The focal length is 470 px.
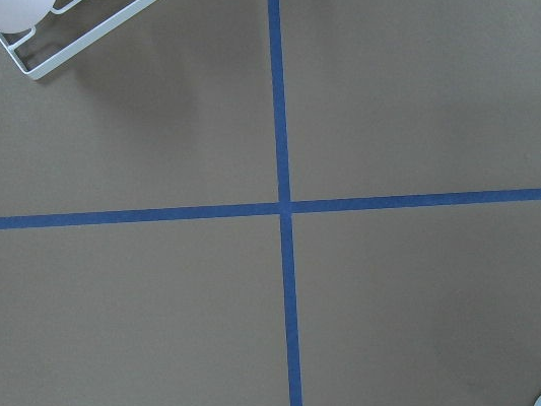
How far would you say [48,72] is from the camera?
40.8 centimetres

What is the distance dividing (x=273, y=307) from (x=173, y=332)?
85 millimetres

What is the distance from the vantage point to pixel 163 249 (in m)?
0.392

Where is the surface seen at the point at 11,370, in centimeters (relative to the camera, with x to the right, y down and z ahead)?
(-21.1, 13.7, 38.7)

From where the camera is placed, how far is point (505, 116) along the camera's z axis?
0.394m

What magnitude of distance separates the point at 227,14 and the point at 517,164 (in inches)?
10.86

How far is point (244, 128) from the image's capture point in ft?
1.312

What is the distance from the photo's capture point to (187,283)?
0.389m

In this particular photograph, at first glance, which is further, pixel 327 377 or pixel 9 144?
pixel 9 144

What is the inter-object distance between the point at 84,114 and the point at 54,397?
0.767 ft

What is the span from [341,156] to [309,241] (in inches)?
2.98

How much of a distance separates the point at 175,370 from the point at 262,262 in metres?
0.113

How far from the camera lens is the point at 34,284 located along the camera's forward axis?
393mm

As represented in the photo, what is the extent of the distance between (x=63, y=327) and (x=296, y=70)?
0.943ft

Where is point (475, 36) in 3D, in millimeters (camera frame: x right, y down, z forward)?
(175, -143, 402)

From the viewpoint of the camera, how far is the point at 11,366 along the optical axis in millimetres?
387

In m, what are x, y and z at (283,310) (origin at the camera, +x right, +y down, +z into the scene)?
(0.011, 0.088, 0.385)

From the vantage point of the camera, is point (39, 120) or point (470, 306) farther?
point (39, 120)

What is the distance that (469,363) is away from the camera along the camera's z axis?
376 millimetres

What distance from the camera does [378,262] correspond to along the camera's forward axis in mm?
386
